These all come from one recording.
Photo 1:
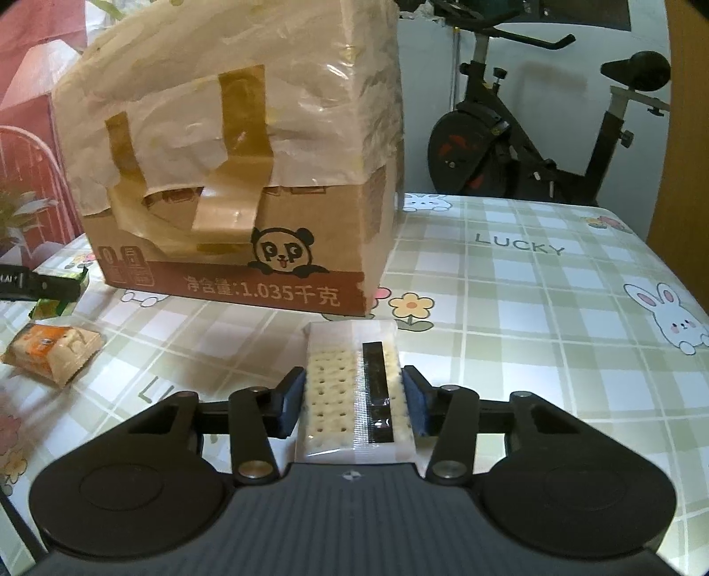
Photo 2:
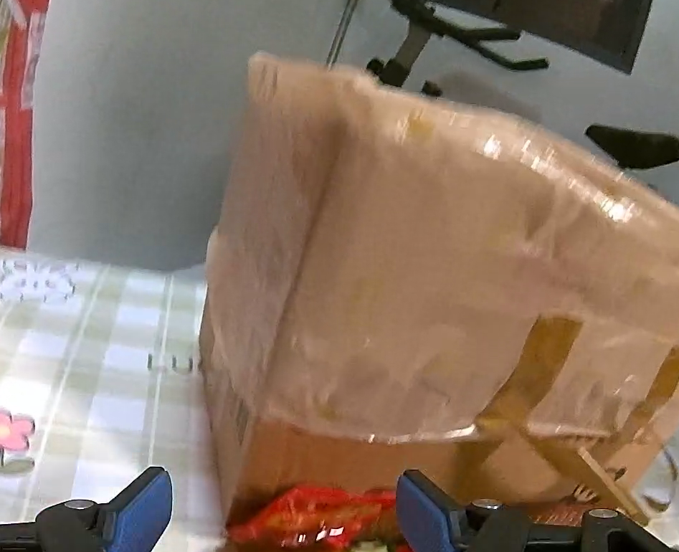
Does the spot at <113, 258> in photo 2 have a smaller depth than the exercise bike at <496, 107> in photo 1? No
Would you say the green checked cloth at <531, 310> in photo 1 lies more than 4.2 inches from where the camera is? Yes
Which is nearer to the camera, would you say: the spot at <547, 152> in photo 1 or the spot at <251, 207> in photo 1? The spot at <251, 207> in photo 1
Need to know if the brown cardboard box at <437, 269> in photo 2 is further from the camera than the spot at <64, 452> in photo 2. No
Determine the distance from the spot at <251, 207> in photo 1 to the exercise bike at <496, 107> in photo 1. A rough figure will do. 47 inches
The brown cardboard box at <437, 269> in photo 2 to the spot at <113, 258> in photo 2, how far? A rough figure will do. 50 inches
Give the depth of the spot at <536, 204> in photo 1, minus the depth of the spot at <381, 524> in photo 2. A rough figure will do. 5 inches
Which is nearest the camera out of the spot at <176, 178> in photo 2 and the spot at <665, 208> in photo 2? The spot at <665, 208> in photo 2
